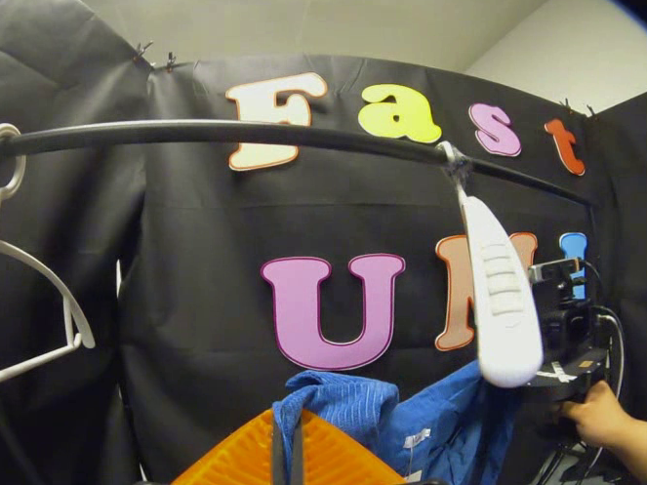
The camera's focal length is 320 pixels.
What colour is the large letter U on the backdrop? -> Purple
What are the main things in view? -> Black rod, hangers, blue cloth, orange gripper, cut-out letters, black backdrop, a person's hand
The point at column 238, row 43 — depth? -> 1.59 m
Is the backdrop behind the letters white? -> No
